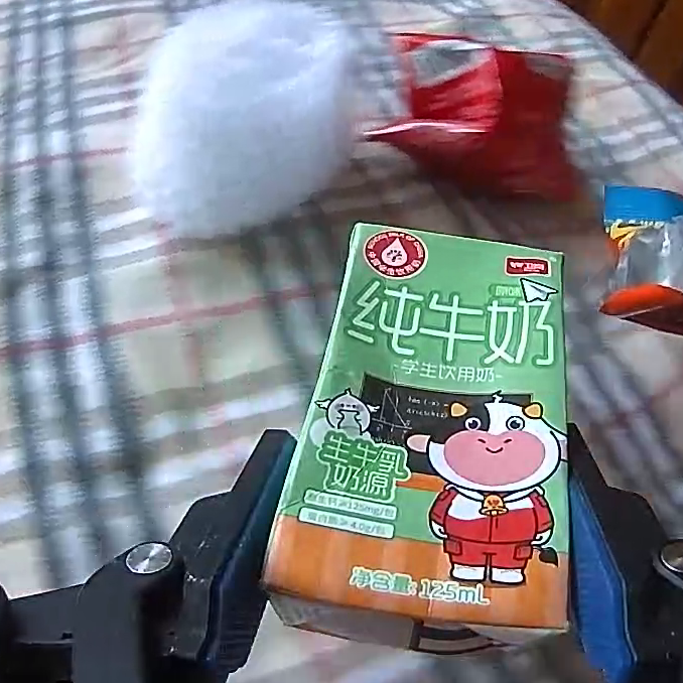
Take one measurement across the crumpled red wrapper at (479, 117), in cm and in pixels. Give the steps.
True size ≈ 5.6 cm
Edges: (467, 192), (492, 45)
Size in pixels = √((492 − 467)² + (192 − 45)²) = 149 px
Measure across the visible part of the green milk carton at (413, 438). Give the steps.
True size ≈ 4.5 cm
Edges: (304, 422), (570, 462)
Size in pixels = √((570 − 304)² + (462 − 422)²) = 269 px
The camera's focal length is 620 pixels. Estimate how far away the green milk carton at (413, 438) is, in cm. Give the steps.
Depth = focal length × true size / size in pixels = 620 × 4.5 / 269 = 10.4 cm
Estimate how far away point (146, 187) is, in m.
0.175
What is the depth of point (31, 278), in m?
0.160
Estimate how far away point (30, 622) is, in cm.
6.4
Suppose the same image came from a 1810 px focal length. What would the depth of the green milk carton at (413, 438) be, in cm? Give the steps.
Depth = focal length × true size / size in pixels = 1810 × 4.5 / 269 = 30.3 cm
